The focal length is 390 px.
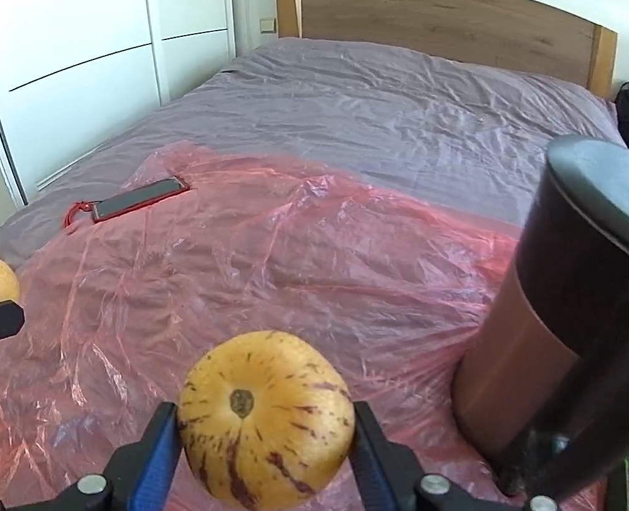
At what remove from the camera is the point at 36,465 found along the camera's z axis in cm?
21.6

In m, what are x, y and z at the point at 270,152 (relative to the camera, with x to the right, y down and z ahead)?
(-0.077, -0.188, 0.686)

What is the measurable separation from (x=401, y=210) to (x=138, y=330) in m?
0.358

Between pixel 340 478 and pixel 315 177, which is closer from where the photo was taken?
pixel 340 478

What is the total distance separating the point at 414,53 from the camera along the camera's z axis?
1315mm

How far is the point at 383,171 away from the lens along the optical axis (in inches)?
24.95

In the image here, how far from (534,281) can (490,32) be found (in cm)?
164.2

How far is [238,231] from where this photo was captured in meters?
0.469

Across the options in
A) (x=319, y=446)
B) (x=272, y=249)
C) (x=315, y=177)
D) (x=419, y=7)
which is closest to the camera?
(x=319, y=446)

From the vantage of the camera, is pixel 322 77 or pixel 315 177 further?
pixel 322 77

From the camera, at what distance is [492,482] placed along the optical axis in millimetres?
239

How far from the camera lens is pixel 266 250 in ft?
1.454

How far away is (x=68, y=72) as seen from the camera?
0.897 meters

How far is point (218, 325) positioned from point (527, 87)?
4.466 feet

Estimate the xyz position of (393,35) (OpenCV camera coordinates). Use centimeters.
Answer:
(37.7, -98.7, 150.0)

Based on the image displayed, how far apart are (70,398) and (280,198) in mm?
356

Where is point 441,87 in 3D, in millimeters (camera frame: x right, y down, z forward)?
(440, -574, 1175)

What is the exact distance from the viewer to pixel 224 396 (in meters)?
0.097

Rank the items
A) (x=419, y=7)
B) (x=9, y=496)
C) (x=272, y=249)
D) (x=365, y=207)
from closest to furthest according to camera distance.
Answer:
(x=9, y=496), (x=272, y=249), (x=365, y=207), (x=419, y=7)

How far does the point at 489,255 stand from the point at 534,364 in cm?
25.0

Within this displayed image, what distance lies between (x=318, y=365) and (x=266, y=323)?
26.6 cm

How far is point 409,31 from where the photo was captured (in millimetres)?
1467

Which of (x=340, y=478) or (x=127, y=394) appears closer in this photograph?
(x=340, y=478)
